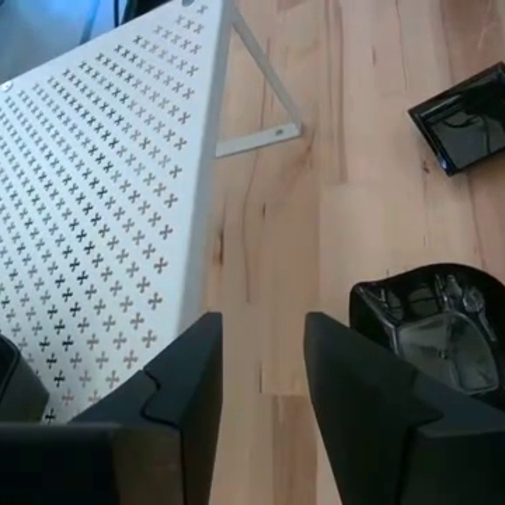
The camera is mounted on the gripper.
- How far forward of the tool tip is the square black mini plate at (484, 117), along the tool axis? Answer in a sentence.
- The approach-axis offset between the TCP and the square black mini plate at (484, 117) is 19.9 cm.
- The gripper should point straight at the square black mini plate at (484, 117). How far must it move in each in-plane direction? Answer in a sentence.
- For the TCP to aim directly at the square black mini plate at (484, 117), the required in-plane correction is 15.2 cm to the right and 4.1 cm up.
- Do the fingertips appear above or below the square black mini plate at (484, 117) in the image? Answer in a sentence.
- The fingertips appear below the square black mini plate at (484, 117) in the image.
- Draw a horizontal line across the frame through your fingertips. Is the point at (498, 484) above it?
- No.
